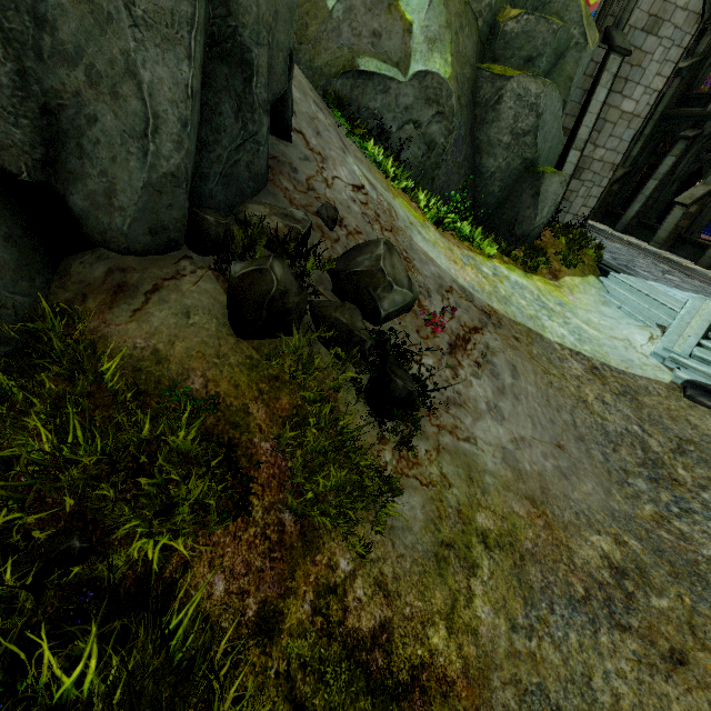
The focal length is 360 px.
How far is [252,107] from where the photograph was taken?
3.96 meters

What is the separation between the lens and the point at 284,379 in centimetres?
352

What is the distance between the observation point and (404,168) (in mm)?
9008

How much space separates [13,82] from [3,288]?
1.48 meters

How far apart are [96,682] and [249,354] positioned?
2.38 meters

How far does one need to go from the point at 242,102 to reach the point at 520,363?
549 centimetres

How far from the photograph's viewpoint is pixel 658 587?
3.91m

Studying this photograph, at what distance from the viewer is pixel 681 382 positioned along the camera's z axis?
24.3 ft

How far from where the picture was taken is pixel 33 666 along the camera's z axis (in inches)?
64.2

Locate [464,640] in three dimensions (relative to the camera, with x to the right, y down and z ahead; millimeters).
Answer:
(925, 2409, 3006)

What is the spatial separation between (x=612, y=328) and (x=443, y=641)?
864 centimetres

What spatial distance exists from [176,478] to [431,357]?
3453 millimetres

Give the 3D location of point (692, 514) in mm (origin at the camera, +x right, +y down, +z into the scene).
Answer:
(4690, 2218, 4945)

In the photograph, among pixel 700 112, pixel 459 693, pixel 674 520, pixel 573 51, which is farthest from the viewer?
pixel 700 112

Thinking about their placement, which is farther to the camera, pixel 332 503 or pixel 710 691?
pixel 710 691

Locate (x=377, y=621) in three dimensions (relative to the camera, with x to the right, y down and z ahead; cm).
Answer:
(17, 208, 278)

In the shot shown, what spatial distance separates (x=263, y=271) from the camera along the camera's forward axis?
10.4 ft

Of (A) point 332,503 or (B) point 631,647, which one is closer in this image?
(A) point 332,503

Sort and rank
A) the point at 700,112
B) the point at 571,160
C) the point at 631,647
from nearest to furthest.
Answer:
the point at 631,647
the point at 571,160
the point at 700,112

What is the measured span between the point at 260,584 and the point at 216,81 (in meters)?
4.65

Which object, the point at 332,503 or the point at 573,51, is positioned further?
the point at 573,51

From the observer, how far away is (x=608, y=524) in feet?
14.4

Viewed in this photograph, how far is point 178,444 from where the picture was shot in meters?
2.74
